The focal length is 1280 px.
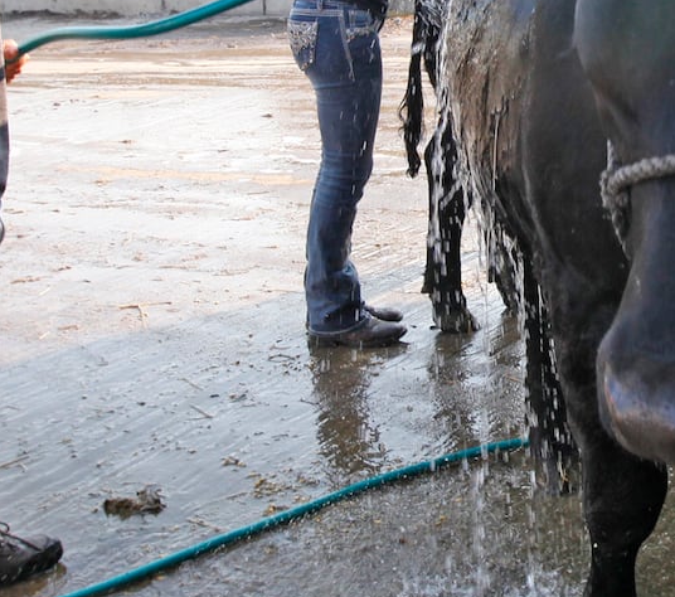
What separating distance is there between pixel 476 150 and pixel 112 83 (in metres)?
9.35

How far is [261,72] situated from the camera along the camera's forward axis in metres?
12.1

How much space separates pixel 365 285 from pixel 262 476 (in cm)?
185

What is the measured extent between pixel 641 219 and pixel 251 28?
49.1 ft

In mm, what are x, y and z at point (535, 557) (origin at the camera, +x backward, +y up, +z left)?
(-3279, -667, -512)

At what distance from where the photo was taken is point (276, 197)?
700 centimetres

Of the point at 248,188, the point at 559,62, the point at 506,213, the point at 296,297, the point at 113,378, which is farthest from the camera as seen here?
the point at 248,188

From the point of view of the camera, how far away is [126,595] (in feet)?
10.5

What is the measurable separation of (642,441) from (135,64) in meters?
12.5

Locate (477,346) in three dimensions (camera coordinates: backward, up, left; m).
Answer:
(-4.81, -0.18, -0.53)

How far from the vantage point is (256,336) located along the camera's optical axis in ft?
16.2

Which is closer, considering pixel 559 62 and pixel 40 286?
pixel 559 62

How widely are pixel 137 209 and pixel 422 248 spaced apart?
174 centimetres

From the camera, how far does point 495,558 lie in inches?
129

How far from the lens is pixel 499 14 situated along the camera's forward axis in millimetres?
2833

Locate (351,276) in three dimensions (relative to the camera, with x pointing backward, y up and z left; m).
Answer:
(-4.73, 0.08, -0.06)

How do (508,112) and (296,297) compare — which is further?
(296,297)

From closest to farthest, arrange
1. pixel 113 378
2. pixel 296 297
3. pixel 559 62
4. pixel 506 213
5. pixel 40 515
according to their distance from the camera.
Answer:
pixel 559 62 → pixel 506 213 → pixel 40 515 → pixel 113 378 → pixel 296 297

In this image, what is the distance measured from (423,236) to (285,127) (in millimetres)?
3075

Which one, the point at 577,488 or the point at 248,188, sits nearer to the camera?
the point at 577,488

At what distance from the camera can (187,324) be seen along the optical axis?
5094 mm

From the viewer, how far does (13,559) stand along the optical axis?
3271mm

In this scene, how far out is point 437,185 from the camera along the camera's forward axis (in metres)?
4.71
